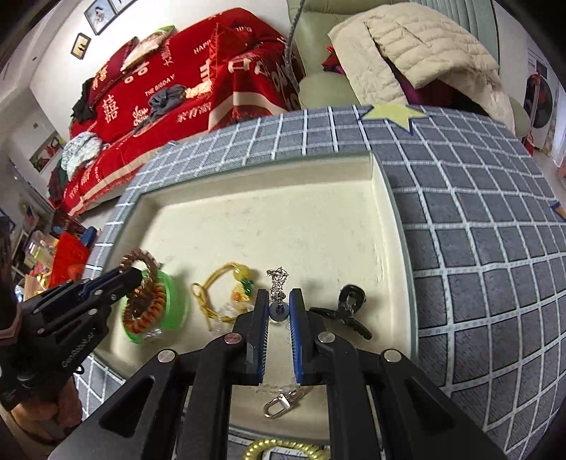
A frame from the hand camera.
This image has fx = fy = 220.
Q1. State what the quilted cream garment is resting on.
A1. It is resting on the green chair behind the table.

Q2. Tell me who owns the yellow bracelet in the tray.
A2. The photo can't show that.

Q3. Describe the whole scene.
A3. A cream tray holding a few small accessories sits on a grey checked tablecloth, with black gripper fingers reaching in from the bottom of the view. Behind the table are a sofa with a red patterned cover and a green chair with a cream quilted garment on it.

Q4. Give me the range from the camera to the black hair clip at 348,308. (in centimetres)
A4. About 12.1 centimetres from the camera.

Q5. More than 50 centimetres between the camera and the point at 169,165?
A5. Nope

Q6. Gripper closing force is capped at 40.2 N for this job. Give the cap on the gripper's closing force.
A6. 40.2 N

